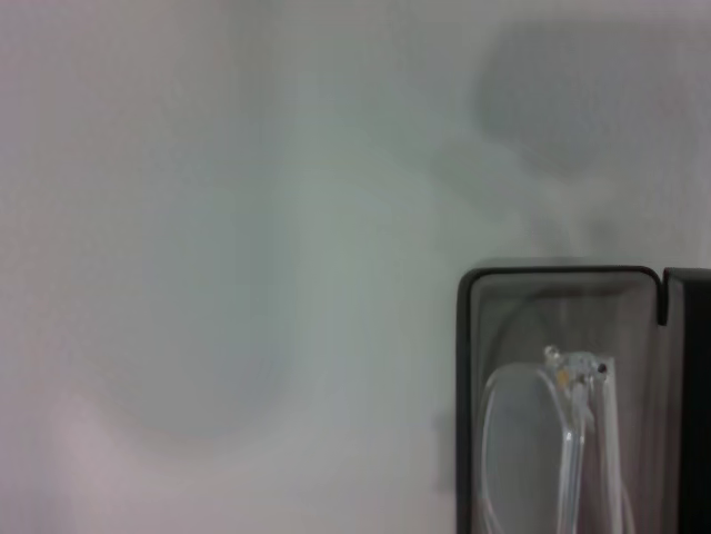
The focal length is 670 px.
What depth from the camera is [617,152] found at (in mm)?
231

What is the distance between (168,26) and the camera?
217mm

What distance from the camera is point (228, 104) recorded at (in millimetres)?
219

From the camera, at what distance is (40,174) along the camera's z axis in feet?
0.708

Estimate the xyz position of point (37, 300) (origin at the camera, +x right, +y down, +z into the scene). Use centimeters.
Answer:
(-10.4, 1.0, 21.8)

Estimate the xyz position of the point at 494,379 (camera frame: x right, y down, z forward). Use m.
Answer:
(0.045, 0.037, 0.229)

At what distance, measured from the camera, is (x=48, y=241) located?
0.217m

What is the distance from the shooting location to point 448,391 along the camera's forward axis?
0.760 ft

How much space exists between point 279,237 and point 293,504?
0.091 metres

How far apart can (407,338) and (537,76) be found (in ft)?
0.323

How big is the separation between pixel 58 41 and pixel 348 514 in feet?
0.594

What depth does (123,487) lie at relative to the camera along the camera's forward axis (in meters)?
0.223

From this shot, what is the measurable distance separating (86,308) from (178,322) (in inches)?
1.15

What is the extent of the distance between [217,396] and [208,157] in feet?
0.259

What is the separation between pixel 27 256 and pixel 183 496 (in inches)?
3.67

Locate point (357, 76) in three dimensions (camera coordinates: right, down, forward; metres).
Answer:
(-0.002, -0.064, 0.222)

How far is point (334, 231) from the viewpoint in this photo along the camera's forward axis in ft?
0.737

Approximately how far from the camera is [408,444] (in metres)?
0.232
